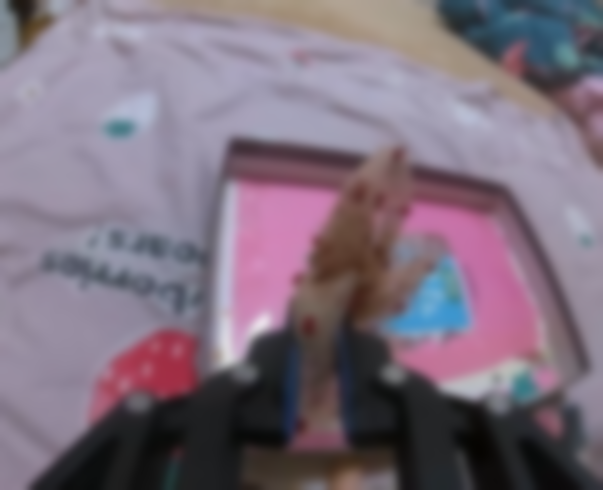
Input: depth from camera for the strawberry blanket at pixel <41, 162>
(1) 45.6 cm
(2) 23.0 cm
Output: (2) 23.0 cm
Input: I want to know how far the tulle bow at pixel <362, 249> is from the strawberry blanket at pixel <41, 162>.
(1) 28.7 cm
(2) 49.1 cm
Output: (1) 28.7 cm
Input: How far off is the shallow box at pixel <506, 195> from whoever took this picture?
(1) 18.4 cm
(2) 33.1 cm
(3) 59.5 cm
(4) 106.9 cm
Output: (2) 33.1 cm
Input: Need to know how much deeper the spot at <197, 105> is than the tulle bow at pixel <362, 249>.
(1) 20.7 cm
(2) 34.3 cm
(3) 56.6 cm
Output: (1) 20.7 cm
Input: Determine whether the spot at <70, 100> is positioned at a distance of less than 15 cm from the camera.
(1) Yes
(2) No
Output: (2) No
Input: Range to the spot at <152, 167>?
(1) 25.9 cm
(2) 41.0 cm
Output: (1) 25.9 cm
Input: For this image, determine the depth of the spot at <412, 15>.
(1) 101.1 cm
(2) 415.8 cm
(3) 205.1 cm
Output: (1) 101.1 cm
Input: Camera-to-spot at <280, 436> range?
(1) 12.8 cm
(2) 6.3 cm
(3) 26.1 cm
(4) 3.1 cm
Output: (2) 6.3 cm
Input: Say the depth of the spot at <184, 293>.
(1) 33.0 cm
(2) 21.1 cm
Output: (2) 21.1 cm
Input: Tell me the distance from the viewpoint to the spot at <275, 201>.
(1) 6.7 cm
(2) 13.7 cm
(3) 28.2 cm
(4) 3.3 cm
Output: (3) 28.2 cm
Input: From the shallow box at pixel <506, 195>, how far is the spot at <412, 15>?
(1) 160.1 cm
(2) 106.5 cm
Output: (2) 106.5 cm
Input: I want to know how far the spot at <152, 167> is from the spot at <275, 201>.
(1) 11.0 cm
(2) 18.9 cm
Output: (1) 11.0 cm
